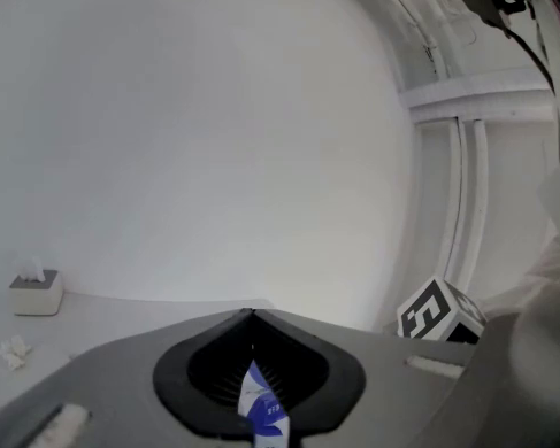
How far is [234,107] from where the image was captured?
0.43m

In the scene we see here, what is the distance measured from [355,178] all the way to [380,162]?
0.25 metres

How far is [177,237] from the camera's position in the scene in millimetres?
403

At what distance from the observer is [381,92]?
0.84 m

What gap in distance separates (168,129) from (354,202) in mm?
755

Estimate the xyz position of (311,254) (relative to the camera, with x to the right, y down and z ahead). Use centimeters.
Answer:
(12.1, 11.6, 66.8)

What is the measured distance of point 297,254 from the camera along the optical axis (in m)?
0.63

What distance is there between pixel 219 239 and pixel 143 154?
0.996 ft

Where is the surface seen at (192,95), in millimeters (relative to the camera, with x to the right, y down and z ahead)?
(-218, -349, 364)

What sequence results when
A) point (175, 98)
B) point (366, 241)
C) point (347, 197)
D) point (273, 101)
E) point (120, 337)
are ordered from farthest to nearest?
point (366, 241) > point (347, 197) > point (273, 101) > point (175, 98) > point (120, 337)

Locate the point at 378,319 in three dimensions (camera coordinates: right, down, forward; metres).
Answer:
(0.810, 0.746, 1.228)

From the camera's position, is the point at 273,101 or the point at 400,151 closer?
the point at 273,101

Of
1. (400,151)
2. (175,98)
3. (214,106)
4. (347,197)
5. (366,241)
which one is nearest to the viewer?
(175,98)

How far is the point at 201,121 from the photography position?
390mm

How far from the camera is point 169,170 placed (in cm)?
36.8

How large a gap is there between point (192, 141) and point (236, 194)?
0.612 feet

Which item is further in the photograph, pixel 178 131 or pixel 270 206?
pixel 270 206

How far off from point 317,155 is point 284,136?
152mm

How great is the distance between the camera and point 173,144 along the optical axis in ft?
1.19

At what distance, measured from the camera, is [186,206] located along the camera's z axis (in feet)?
1.33

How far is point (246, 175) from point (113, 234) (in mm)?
397

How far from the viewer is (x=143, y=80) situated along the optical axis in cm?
28.4

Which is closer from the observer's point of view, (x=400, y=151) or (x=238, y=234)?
(x=238, y=234)
